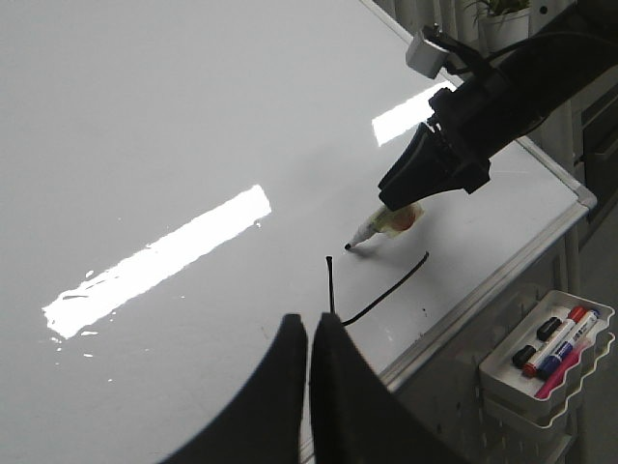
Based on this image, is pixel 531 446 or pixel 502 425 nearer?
pixel 502 425

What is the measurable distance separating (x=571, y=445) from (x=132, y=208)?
827mm

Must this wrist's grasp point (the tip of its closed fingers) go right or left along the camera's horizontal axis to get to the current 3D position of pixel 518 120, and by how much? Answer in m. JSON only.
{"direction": "right", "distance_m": 0.162}

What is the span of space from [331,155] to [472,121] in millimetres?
196

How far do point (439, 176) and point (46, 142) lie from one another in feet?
1.178

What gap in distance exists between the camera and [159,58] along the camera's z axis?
0.544 metres

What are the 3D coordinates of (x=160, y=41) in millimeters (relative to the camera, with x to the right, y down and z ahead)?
(-173, -200, 558)

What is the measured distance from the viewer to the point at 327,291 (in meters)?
0.446

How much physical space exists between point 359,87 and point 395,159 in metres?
0.120

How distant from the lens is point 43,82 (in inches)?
18.99

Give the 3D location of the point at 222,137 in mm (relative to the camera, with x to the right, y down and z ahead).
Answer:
(-94, -81, 512)

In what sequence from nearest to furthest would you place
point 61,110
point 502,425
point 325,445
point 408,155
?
point 325,445, point 408,155, point 61,110, point 502,425

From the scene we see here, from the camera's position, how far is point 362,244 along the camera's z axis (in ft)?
1.595

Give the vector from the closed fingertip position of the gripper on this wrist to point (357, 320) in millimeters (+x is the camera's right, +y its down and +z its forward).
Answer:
(45, 66, 321)

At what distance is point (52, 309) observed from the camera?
374 millimetres

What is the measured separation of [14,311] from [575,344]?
2.010ft

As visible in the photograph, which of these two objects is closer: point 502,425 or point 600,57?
point 600,57

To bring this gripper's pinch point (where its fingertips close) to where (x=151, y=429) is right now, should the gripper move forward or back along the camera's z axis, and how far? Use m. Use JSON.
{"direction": "forward", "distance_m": 0.232}

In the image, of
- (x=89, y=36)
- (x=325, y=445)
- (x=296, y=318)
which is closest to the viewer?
(x=325, y=445)

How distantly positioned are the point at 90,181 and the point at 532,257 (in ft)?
1.525

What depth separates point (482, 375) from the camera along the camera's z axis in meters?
0.586

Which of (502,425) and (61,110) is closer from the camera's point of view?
(61,110)

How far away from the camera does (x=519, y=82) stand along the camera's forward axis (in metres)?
0.364

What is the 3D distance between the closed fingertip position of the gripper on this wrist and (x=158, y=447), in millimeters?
285

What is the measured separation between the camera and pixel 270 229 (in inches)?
18.38

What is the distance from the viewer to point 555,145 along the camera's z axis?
630mm

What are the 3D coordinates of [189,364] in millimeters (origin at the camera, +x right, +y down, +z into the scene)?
(-95, 120, 378)
